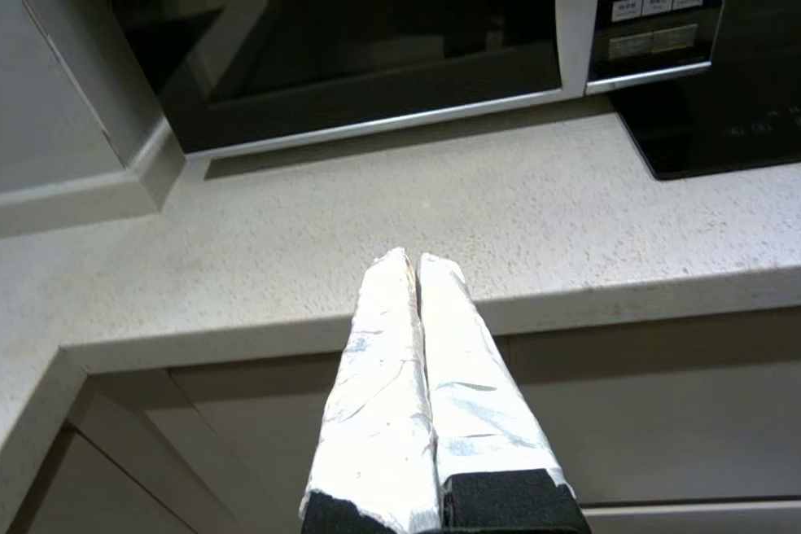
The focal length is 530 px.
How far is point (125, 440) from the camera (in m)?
0.52
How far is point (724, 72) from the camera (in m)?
0.47
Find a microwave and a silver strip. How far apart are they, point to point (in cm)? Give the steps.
Microwave: pixel (279, 74), depth ≈ 48.4 cm
Silver strip: pixel (619, 82), depth ≈ 45.5 cm
Gap across the image ≈ 29.6 cm
Depth gap = 48.4 - 45.5 = 2.9 cm
Straight-line distance = sqrt(gap across the image^2 + depth gap^2) = sqrt(29.6^2 + 2.9^2) = 29.7 cm
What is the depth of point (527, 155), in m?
0.46
